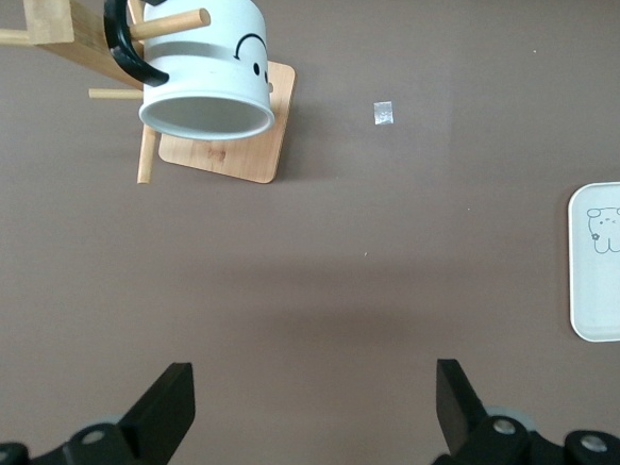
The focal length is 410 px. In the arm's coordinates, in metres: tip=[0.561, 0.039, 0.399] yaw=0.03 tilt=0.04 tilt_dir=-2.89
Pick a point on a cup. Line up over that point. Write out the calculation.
Cup: at (207, 71)
Going straight down, the gripper lands at: (346, 230)
Gap right in the image ≈ -0.080 m
Gap up in the image ≈ 0.146 m
Image right, in the arm's axes = (cos(yaw), sin(yaw)) = (cos(0.03), sin(0.03)) = (1.000, 0.030)
Image up, in the arm's axes = (-sin(yaw), cos(yaw)) = (-0.030, 1.000)
Move = gap right * image right + gap up * image up = -0.080 * (1.000, 0.030) + 0.146 * (-0.030, 1.000) = (-0.084, 0.144) m
Target = tip + move = (0.561, 0.039) + (-0.084, 0.144) = (0.477, 0.183) m
Length of the move = sqrt((-0.084)^2 + 0.144^2) = 0.167 m
Already lined up (within 0.02 m)? 0.167 >= 0.02, so no
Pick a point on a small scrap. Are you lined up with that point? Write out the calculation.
Small scrap: at (384, 113)
Going straight down, the gripper lands at: (346, 230)
Gap right in the image ≈ 0.054 m
Gap up in the image ≈ 0.158 m
Image right, in the arm's axes = (cos(yaw), sin(yaw)) = (cos(0.03), sin(0.03)) = (1.000, 0.030)
Image up, in the arm's axes = (-sin(yaw), cos(yaw)) = (-0.030, 1.000)
Move = gap right * image right + gap up * image up = 0.054 * (1.000, 0.030) + 0.158 * (-0.030, 1.000) = (0.049, 0.160) m
Target = tip + move = (0.561, 0.039) + (0.049, 0.160) = (0.610, 0.199) m
Length of the move = sqrt(0.049^2 + 0.160^2) = 0.167 m
Lined up (within 0.02 m)? 0.167 >= 0.02, so no
